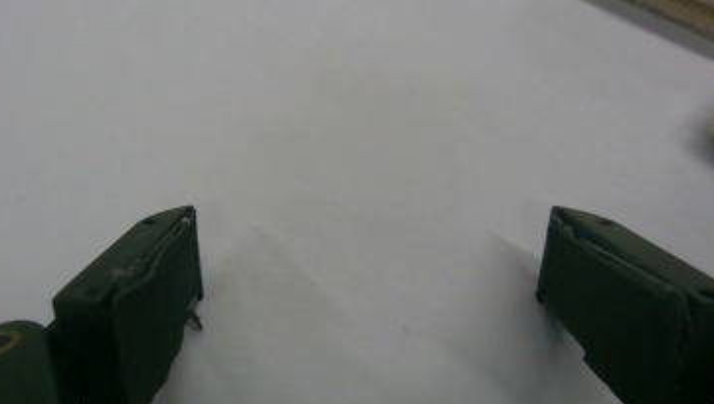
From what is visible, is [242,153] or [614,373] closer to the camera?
[614,373]

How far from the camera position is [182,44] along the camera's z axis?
0.142 m

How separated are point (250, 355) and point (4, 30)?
14.5cm

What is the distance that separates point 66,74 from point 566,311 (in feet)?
0.510

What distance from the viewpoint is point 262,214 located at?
113mm

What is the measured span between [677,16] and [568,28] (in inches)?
1.44

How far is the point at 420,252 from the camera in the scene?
0.110 m

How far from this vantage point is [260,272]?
10.5cm

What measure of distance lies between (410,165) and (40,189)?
10.2cm

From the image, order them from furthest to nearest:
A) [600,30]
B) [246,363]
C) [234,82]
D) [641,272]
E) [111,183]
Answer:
[600,30] → [234,82] → [111,183] → [246,363] → [641,272]

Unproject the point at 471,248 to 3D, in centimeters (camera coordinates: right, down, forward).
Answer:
(2.9, 1.2, 11.2)

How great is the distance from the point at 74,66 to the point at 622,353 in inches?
6.48

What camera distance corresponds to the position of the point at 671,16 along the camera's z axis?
0.514 ft

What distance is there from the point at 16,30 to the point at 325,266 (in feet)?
0.455

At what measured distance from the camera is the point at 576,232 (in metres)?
0.082

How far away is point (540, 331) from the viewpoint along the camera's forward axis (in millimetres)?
103

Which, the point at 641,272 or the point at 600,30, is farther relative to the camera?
the point at 600,30

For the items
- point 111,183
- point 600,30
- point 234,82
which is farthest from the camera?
point 600,30

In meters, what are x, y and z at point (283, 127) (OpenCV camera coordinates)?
(-0.022, -0.022, 0.127)

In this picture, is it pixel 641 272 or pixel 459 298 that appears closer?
pixel 641 272

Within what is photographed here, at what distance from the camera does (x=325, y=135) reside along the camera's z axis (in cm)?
12.7

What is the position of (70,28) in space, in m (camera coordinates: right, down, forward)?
(-0.100, -0.060, 0.144)

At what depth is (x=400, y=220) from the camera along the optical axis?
0.375 ft
